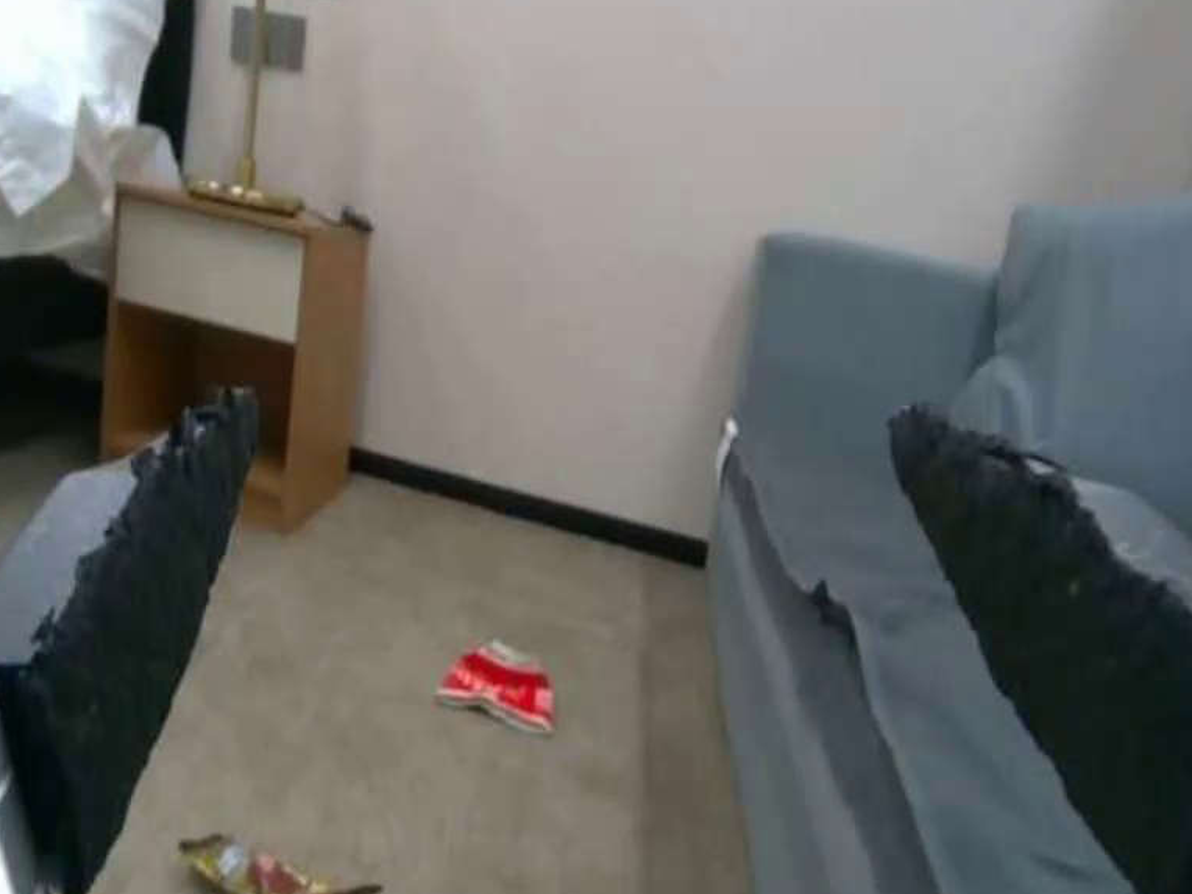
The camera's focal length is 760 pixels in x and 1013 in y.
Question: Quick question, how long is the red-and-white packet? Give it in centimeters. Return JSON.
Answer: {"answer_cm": 15.8}

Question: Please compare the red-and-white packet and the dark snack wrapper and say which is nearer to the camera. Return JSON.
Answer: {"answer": "dark snack wrapper"}

